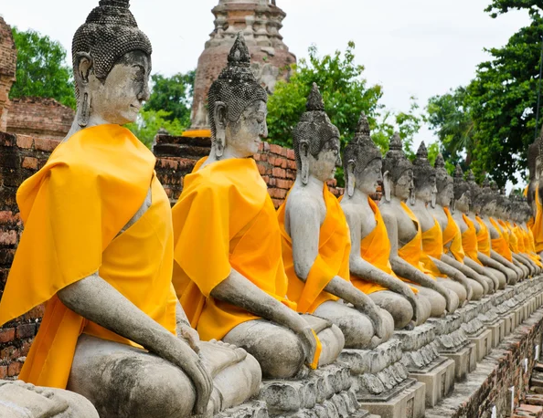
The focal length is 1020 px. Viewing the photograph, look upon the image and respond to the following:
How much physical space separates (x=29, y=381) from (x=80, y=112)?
36.5 inches

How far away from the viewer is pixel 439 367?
710 centimetres

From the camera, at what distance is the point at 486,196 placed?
14115 mm

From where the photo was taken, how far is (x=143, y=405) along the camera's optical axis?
10.1 ft

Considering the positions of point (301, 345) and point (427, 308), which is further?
point (427, 308)

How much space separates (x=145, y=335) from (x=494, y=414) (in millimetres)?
6035

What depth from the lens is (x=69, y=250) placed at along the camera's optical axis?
10.4 feet

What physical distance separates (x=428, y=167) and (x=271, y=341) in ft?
16.8

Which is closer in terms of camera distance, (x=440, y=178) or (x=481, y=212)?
(x=440, y=178)

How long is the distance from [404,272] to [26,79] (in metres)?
29.2

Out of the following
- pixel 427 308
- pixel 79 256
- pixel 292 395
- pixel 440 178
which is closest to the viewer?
pixel 79 256

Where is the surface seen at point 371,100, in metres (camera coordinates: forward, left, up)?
(15.84, -1.56, 1.69)

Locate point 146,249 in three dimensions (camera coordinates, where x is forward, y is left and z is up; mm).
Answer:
(3420, 420, -137)

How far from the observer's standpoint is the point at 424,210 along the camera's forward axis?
9.08m

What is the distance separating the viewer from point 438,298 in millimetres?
7882

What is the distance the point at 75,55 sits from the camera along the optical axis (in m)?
3.56

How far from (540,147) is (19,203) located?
18447 mm

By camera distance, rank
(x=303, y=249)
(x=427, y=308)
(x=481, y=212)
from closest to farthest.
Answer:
(x=303, y=249), (x=427, y=308), (x=481, y=212)

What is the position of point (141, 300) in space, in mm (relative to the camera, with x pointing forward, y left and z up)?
(3409, 437, -308)

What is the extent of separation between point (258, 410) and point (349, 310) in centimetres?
200

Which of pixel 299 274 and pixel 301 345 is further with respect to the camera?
pixel 299 274

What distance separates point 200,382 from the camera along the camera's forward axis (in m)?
3.24

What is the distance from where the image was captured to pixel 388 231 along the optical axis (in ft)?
24.5
